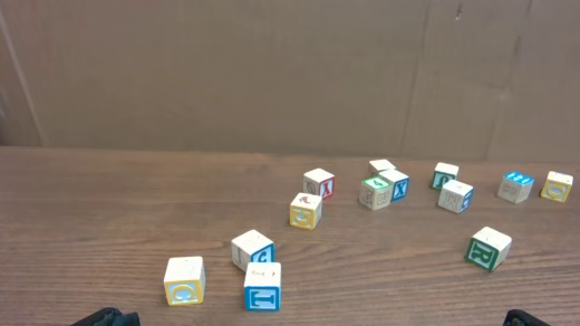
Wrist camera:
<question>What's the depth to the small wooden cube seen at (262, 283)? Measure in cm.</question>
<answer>about 30.5 cm</answer>
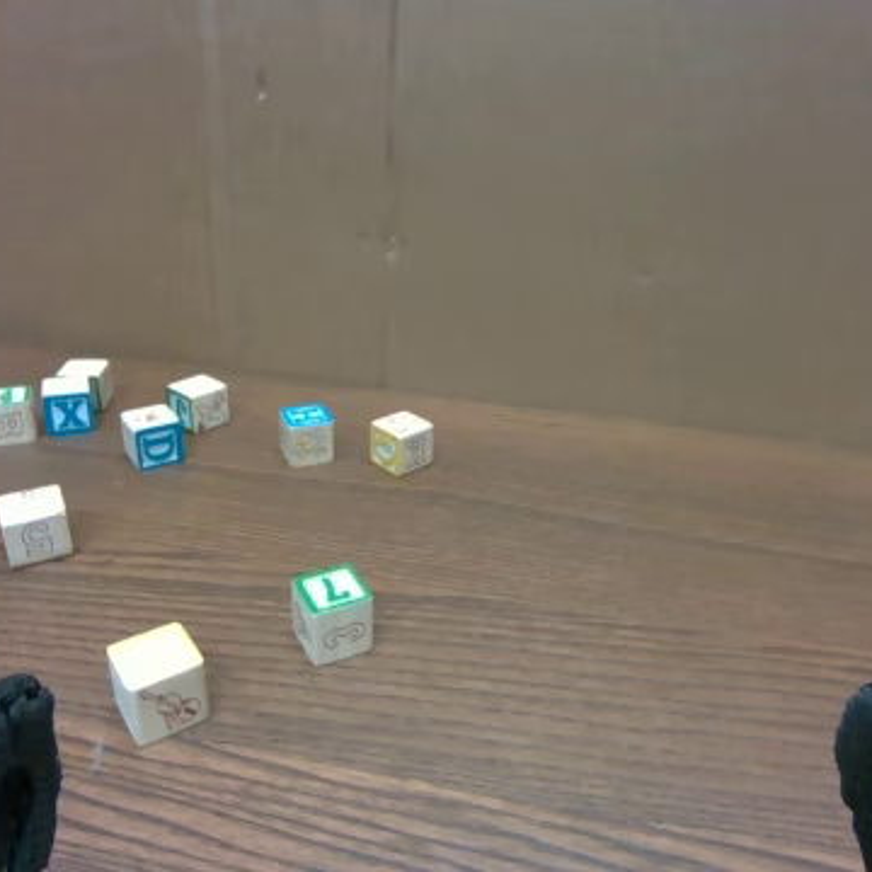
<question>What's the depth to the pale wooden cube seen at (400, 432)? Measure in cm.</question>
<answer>about 50.9 cm</answer>
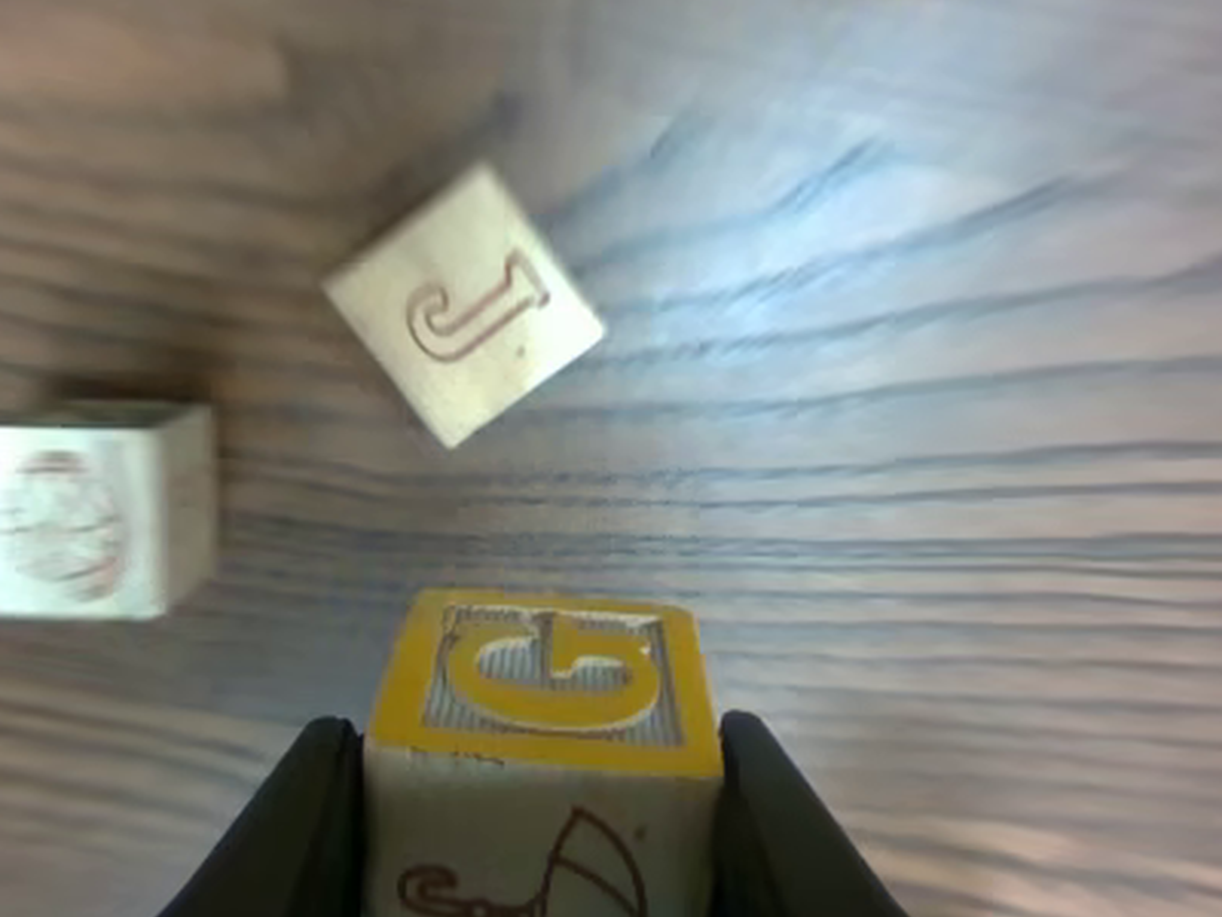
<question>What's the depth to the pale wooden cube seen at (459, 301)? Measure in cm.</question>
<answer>about 14.3 cm</answer>
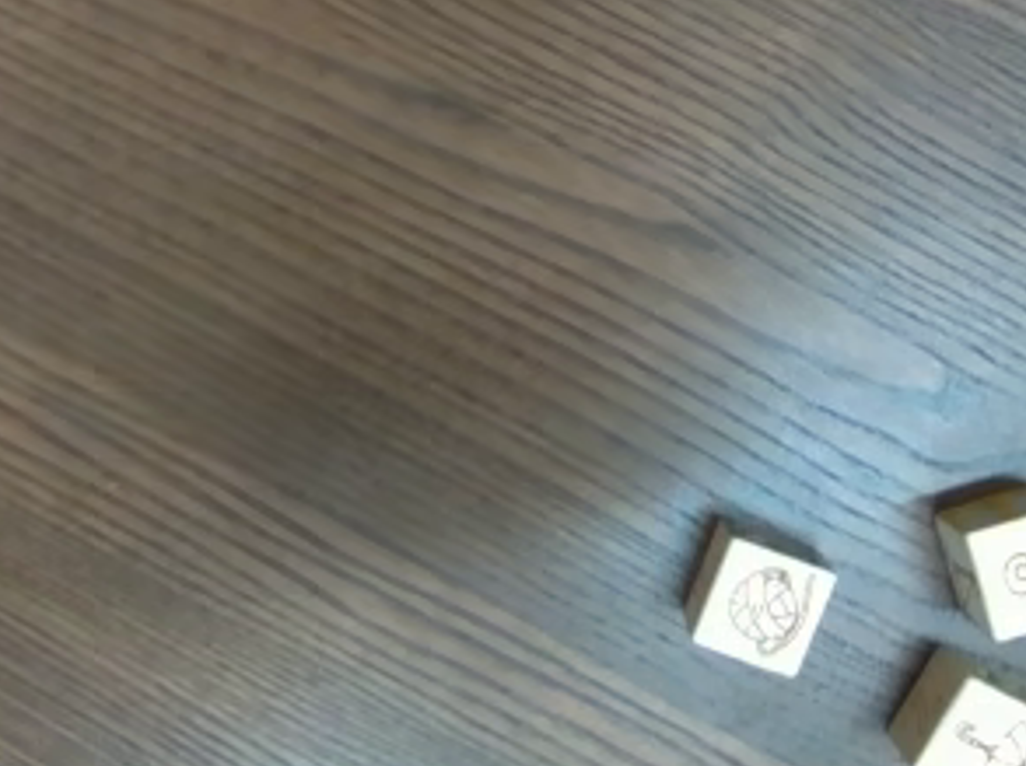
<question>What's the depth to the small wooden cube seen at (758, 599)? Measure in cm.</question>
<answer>about 29.5 cm</answer>
